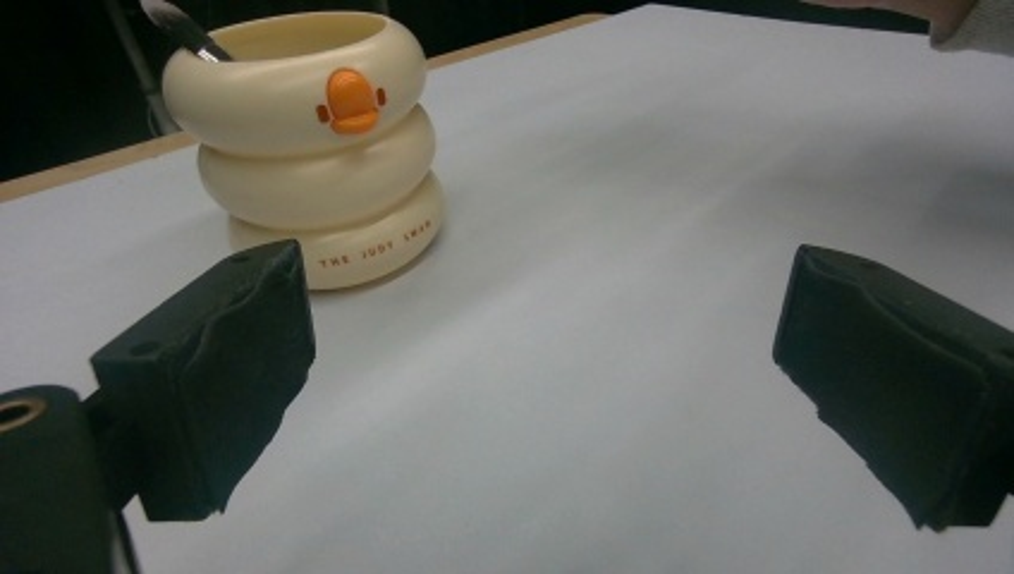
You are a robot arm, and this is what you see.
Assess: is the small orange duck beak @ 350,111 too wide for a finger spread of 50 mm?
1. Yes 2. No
2. No
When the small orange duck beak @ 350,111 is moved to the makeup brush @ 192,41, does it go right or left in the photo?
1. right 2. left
2. left
